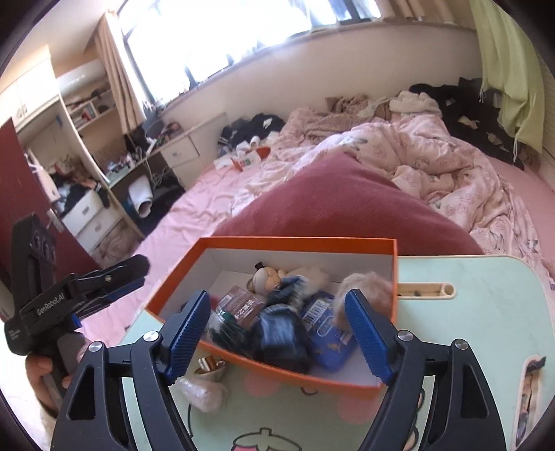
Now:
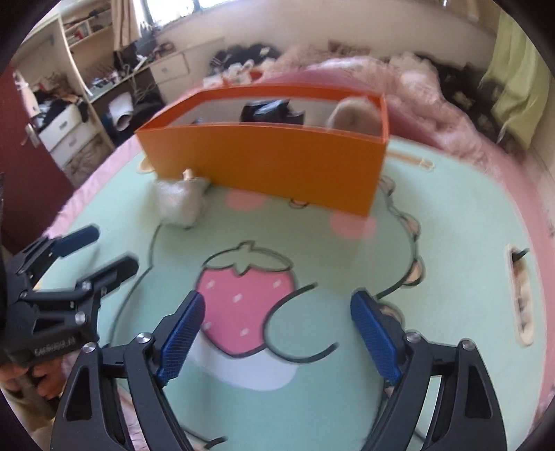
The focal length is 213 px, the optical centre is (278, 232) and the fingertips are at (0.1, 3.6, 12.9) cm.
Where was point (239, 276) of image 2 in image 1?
out of view
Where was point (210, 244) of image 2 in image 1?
[236, 426]
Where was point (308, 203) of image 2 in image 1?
[317, 392]
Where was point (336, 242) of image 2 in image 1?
[339, 426]
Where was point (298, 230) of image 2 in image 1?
[307, 418]
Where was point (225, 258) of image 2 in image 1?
[249, 439]
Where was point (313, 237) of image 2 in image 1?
[320, 423]
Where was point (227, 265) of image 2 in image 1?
[252, 446]
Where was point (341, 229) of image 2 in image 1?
[346, 413]
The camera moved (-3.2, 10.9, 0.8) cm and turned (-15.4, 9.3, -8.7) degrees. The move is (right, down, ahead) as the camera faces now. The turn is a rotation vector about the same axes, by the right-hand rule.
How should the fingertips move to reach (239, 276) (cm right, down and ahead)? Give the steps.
In image 1: out of view, so can't triangulate
Depth ≈ 12.3 cm
Right of the camera = (x - centre x) · depth / focal length = (239 - 278) · 12.3 / 213 = -2.3 cm
Down from the camera = (y - centre y) · depth / focal length = (276 - 232) · 12.3 / 213 = 2.5 cm
Offset = (right, down, depth) - fingertips = (-2.3, 2.5, 12.3) - (0.1, 3.6, 12.9) = (-2.4, -1.1, -0.6) cm
Between the fingers? maybe
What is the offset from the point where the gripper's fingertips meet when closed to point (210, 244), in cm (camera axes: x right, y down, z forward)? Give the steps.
In image 1: (236, 426)
Lens distortion: too large to triangulate
Depth ≈ 14.0 cm
Right of the camera = (x - centre x) · depth / focal length = (210 - 278) · 14.0 / 213 = -4.5 cm
Down from the camera = (y - centre y) · depth / focal length = (244 - 232) · 14.0 / 213 = 0.8 cm
Offset = (right, down, depth) - fingertips = (-4.5, 0.8, 14.0) - (0.1, 3.6, 12.9) = (-4.6, -2.8, 1.1) cm
Between the fingers? no
